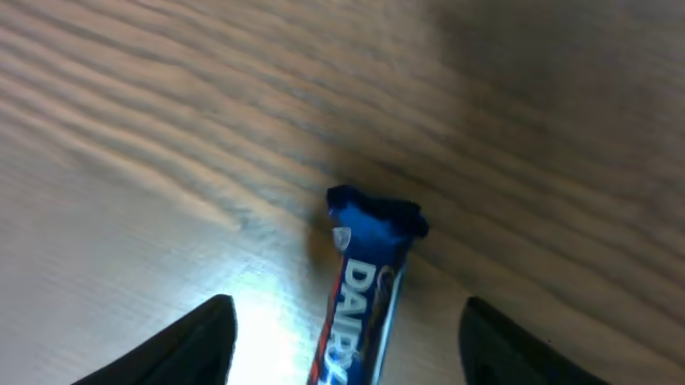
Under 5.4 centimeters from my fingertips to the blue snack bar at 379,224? yep
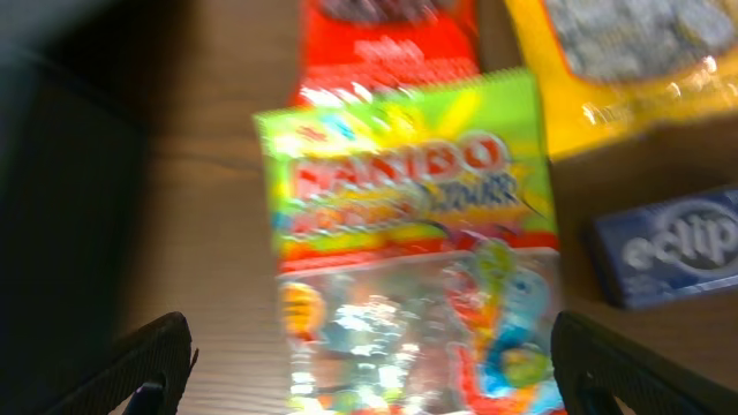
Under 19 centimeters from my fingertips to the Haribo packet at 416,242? yep
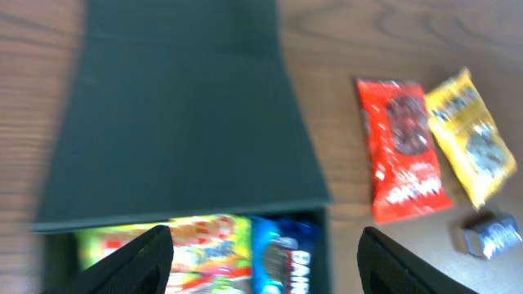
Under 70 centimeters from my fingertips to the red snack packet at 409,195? yep
